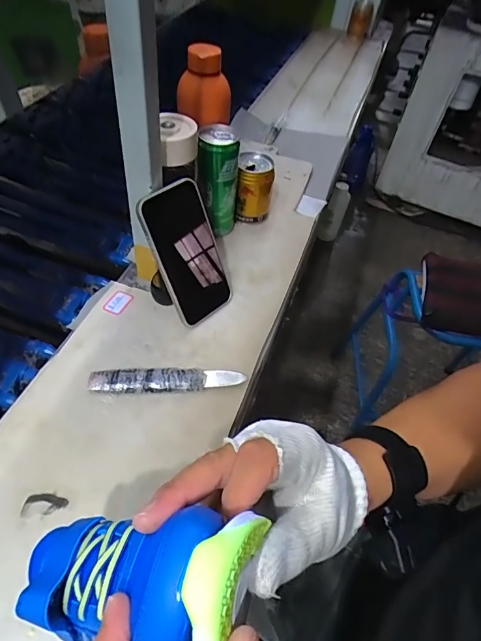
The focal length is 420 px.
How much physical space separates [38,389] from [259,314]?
27.5 centimetres

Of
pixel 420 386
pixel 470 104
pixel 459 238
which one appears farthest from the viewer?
pixel 459 238

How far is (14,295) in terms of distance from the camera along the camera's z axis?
62.2 centimetres

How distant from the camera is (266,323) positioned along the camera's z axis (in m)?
0.557

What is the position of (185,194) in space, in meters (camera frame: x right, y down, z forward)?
(-0.062, -0.141, 0.475)

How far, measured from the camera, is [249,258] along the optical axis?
60.9cm

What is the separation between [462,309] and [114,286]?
0.708 metres

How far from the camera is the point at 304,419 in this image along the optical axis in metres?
1.259

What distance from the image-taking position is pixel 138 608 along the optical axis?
0.194 m

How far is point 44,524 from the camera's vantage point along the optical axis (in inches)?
14.66

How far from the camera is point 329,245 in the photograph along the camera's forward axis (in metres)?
1.724

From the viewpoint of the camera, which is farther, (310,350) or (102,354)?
(310,350)

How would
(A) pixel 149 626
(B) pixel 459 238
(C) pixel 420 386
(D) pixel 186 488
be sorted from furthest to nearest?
(B) pixel 459 238 > (C) pixel 420 386 > (D) pixel 186 488 > (A) pixel 149 626

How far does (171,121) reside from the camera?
480 mm

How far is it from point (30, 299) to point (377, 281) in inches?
54.06

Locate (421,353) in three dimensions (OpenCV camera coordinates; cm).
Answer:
(61.9, 11.3, 145.0)

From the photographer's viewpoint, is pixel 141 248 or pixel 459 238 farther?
pixel 459 238

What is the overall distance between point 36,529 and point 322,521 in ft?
0.874

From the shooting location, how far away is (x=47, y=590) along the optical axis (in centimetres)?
23.2

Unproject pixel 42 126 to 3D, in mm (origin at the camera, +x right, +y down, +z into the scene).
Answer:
(-420, -410, 897)

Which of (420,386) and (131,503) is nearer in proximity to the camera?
(131,503)

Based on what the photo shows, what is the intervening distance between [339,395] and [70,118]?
102.8cm

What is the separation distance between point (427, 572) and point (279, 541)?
14.9 centimetres
